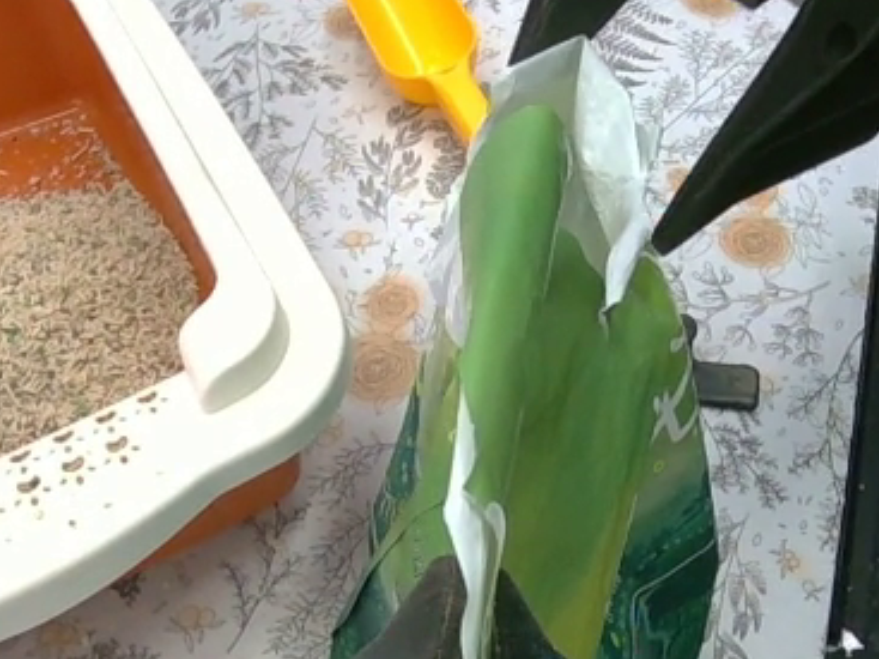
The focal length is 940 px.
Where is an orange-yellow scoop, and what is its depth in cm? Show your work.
Location: (408, 8)
Edges: (379, 64), (466, 9)
Size in the image = √((466 − 379)² + (64 − 9)²) = 103 px
Real size ≈ 6.2 cm
Distance from the camera = focal length × real size / size in the image = 940 × 6.2 / 103 = 56.6 cm
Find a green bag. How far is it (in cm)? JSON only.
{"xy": [552, 463], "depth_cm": 17.5}
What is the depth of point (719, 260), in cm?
51.2
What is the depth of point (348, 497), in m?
0.440
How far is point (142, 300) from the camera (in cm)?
48.0
